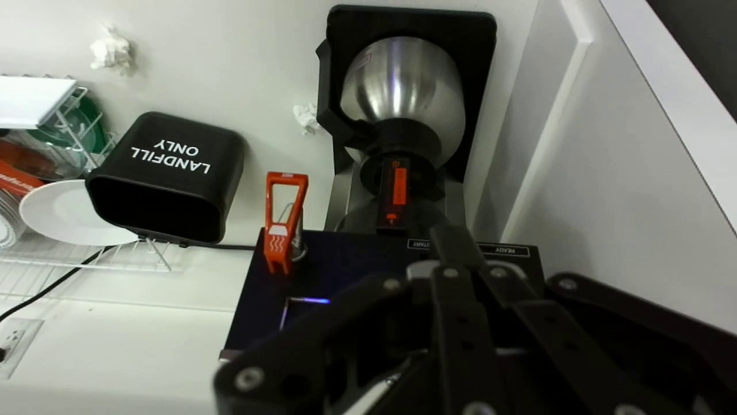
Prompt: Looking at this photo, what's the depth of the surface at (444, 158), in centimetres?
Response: About 54.5 centimetres

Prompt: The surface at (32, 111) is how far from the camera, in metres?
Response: About 0.571 metres

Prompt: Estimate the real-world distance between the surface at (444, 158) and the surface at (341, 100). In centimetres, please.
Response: About 15.1 centimetres

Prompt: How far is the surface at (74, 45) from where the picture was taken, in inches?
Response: About 23.7 inches

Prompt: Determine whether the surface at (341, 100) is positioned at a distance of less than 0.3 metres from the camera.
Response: No

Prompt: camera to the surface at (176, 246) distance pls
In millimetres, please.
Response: About 959 millimetres

